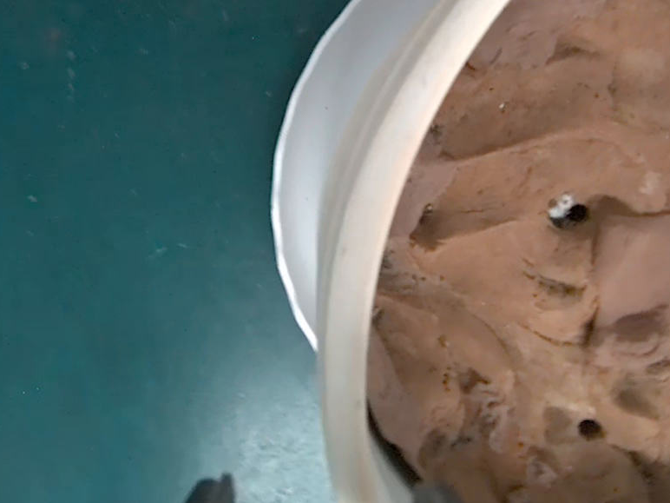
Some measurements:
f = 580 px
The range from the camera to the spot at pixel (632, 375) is 15.7 cm.
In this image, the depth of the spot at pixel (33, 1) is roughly 24.5 cm.
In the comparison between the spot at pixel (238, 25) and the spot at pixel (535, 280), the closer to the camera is the spot at pixel (535, 280).
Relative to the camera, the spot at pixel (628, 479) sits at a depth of 16.4 cm.
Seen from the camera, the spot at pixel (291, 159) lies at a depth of 25.7 cm.
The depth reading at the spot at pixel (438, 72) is 8.6 cm.
